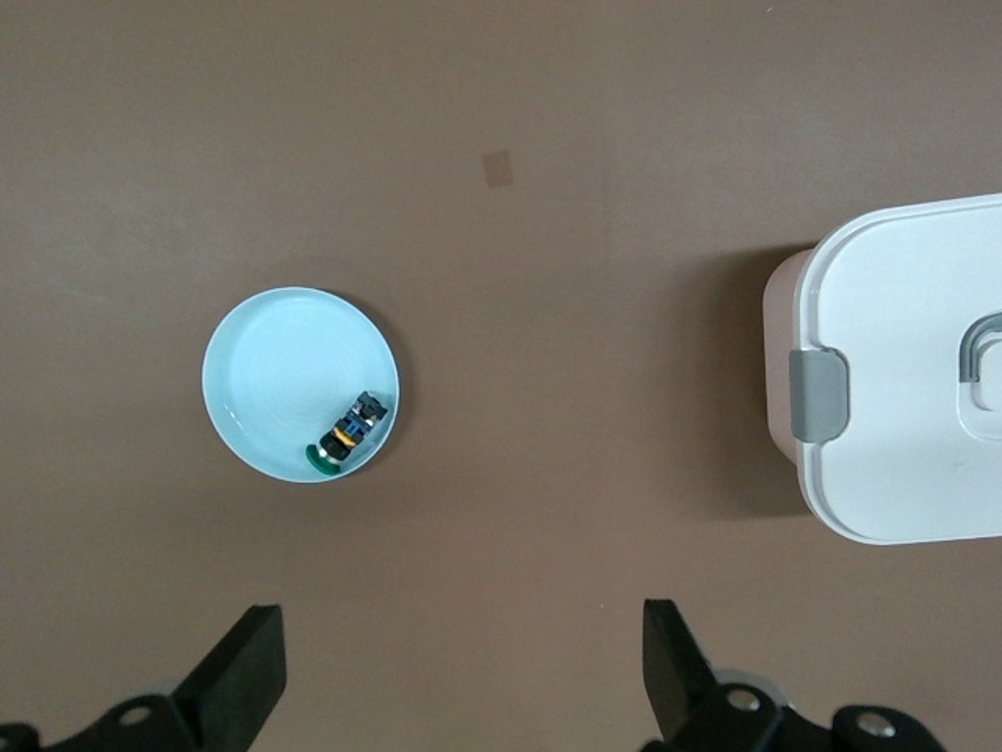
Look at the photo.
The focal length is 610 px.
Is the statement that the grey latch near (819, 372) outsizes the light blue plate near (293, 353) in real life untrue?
yes
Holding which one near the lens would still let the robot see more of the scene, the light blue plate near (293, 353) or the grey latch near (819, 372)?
the grey latch
